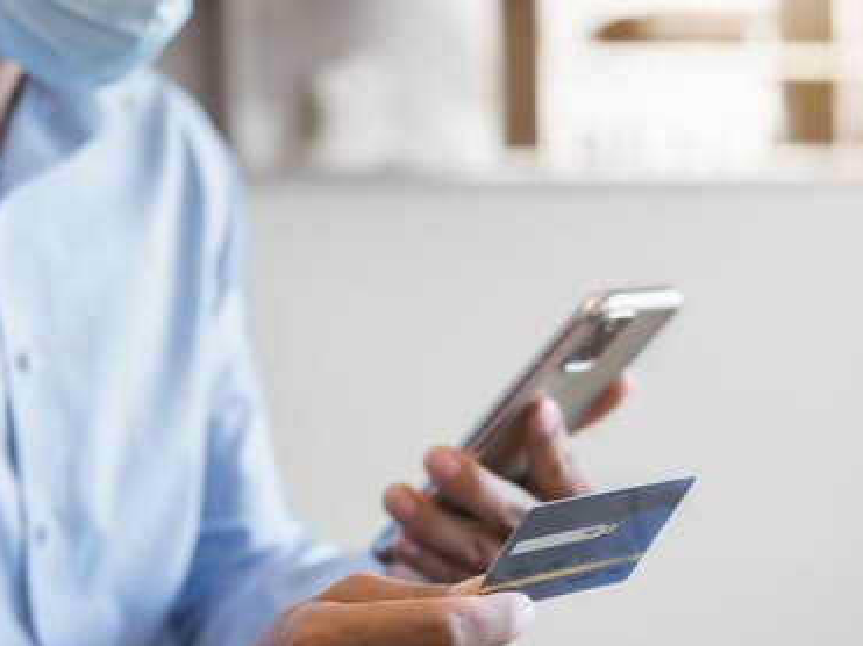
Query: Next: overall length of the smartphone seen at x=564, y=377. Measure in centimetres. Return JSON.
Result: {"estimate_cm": 16.7}
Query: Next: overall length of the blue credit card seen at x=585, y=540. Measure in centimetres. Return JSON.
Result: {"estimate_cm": 7.7}
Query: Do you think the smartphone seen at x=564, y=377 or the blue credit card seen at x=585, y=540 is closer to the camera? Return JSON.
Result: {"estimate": "blue credit card"}
